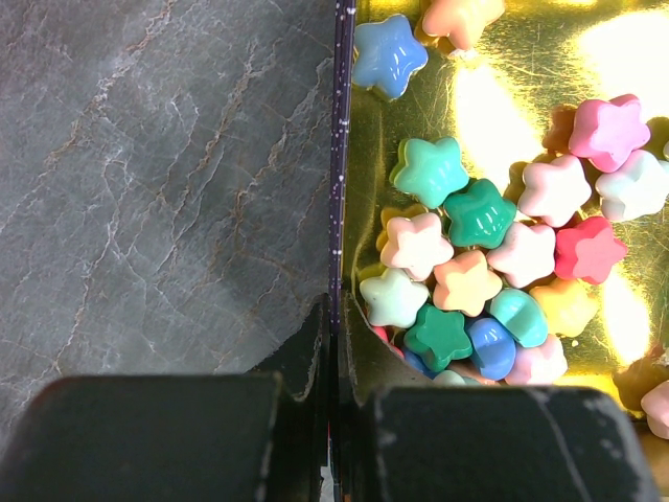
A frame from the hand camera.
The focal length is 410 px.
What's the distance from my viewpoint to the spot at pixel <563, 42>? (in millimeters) I'd estimate 134 millimeters.
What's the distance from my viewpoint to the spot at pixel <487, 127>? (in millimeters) I'd estimate 140 millimeters.
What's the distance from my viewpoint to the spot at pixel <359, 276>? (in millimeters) I'd estimate 154 millimeters.
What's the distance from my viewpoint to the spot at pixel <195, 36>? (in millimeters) I'd estimate 143 millimeters.
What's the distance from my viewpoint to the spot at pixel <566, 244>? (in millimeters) I'd estimate 139 millimeters.
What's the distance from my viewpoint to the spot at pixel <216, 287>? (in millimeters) I'd estimate 162 millimeters.
